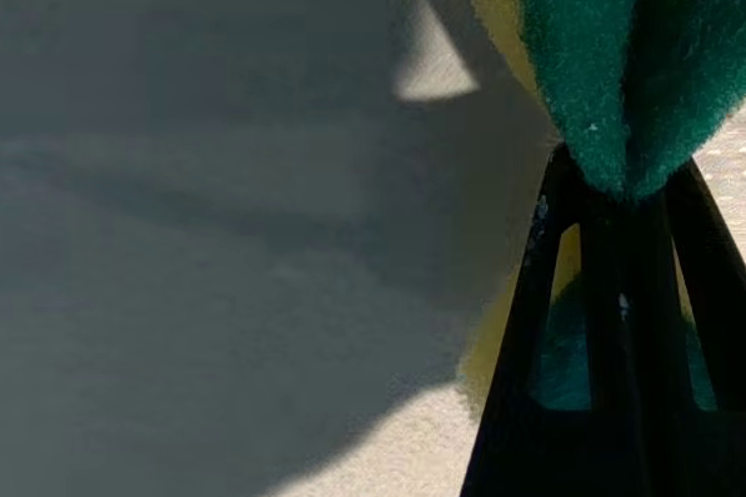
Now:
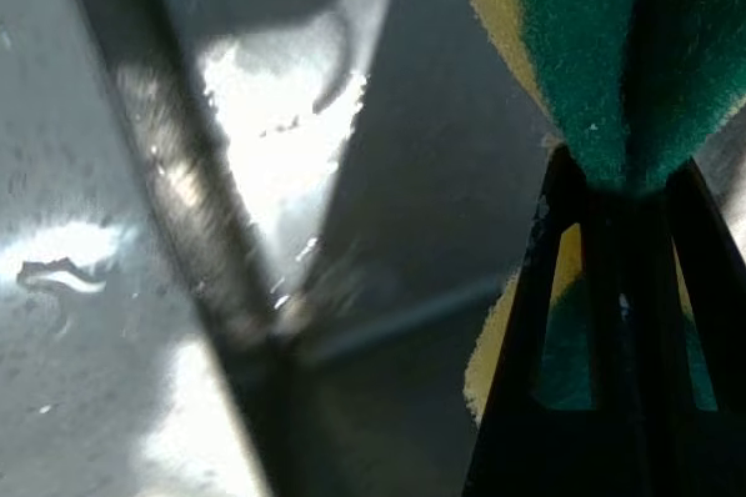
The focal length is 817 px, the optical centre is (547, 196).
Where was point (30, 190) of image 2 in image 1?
out of view
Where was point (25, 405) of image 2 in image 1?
out of view
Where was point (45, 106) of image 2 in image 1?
out of view
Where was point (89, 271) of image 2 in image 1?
out of view
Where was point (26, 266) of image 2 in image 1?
out of view
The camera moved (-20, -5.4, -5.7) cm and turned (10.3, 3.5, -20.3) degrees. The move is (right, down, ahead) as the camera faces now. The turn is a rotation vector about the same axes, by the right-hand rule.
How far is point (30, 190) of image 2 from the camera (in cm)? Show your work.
In image 1: out of view, so can't triangulate
Depth ≈ 25.6 cm
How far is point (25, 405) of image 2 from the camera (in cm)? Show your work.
In image 1: out of view, so can't triangulate
Depth ≈ 26.3 cm
